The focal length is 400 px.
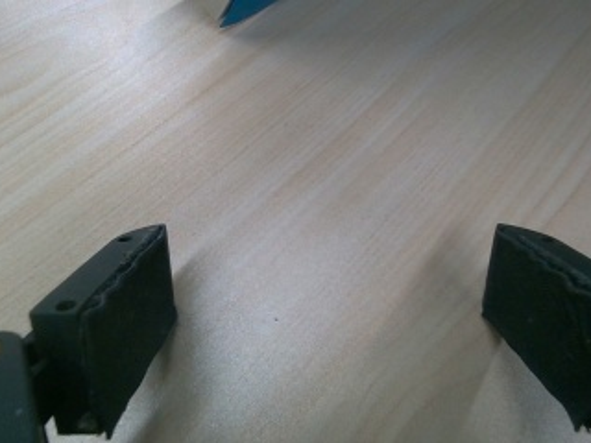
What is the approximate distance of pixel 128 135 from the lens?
0.131 metres

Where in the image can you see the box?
(244, 8)

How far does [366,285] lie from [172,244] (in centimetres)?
5.5

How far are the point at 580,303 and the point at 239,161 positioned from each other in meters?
0.095

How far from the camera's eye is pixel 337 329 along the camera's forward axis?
0.337 ft

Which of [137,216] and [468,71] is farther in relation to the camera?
[468,71]

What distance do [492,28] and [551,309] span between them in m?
0.136

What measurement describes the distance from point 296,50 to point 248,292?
0.097 m

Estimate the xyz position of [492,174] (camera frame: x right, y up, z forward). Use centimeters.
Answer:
(6.2, 1.5, 12.7)

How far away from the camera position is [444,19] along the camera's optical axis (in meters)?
0.163

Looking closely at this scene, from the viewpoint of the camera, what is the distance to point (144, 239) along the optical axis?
83 millimetres

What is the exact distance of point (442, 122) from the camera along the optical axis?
13.7 cm

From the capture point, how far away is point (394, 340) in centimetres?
10.2

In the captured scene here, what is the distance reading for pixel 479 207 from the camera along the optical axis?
121 millimetres

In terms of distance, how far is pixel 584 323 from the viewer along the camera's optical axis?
0.061m

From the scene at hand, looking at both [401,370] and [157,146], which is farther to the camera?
[157,146]

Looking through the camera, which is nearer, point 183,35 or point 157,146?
point 157,146

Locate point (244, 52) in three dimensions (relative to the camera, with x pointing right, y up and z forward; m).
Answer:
(-0.019, 0.064, 0.151)
